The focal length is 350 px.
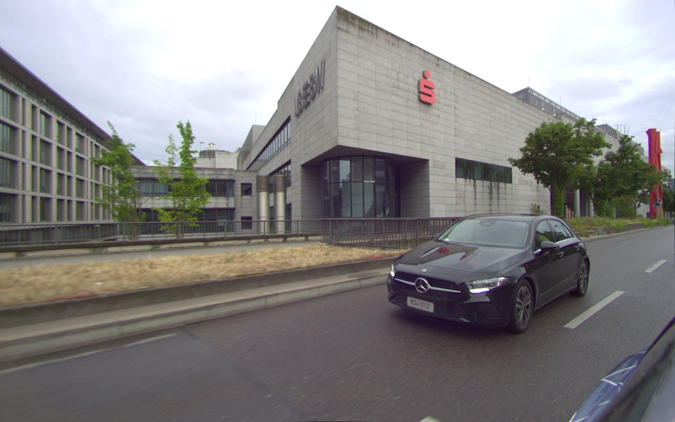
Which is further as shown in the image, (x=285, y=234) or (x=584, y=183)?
(x=584, y=183)

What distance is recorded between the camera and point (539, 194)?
37.6 m

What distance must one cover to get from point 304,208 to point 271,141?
14864mm

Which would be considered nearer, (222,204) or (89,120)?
(222,204)

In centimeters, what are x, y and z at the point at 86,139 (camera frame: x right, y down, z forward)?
(-4426, -1166, 6262)

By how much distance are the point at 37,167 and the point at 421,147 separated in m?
48.1

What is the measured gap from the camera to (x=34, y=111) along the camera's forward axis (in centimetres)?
4417

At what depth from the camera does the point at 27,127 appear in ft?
137

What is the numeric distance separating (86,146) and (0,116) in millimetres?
27865

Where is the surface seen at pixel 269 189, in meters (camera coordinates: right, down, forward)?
(-3.91, -1.08, 21.62)

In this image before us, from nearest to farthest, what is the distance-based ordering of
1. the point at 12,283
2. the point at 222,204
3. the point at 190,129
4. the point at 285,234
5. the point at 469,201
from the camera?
the point at 12,283
the point at 285,234
the point at 190,129
the point at 469,201
the point at 222,204

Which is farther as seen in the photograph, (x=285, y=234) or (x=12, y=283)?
(x=285, y=234)

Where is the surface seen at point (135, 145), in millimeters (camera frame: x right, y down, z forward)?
(-10425, -3133, 18385)

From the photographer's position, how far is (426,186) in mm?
24992

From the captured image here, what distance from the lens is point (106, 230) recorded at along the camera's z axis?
12735 millimetres

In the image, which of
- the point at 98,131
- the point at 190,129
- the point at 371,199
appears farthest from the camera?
the point at 98,131

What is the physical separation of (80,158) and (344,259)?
69242mm

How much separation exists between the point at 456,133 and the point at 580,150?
8.44 m

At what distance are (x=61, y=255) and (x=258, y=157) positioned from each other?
127 ft

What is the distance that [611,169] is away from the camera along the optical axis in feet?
112

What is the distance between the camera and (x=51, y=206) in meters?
48.3

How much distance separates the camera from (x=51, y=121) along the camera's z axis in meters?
48.5

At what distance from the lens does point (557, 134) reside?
2516cm
